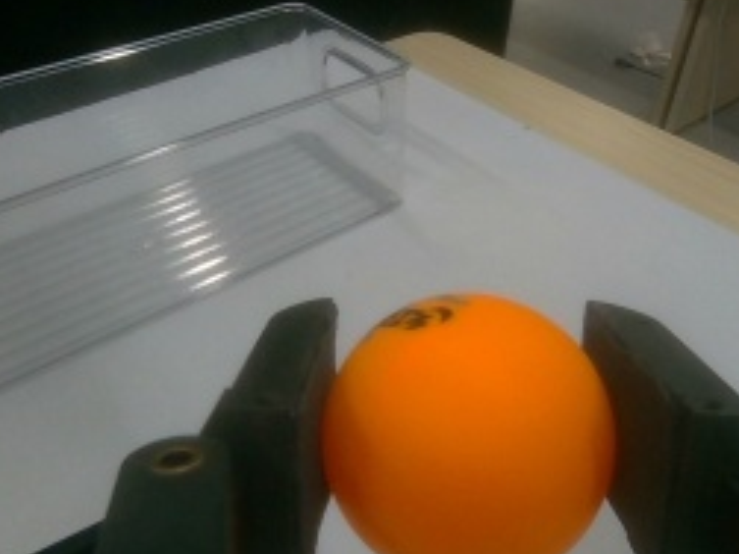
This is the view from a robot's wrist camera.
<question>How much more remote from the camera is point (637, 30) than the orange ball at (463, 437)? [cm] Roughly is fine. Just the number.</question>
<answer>215</answer>
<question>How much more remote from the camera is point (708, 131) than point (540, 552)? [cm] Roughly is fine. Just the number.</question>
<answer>163</answer>
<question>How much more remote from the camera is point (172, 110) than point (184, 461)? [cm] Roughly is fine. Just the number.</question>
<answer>27</answer>
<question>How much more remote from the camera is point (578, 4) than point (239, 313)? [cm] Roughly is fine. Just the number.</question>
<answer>215</answer>
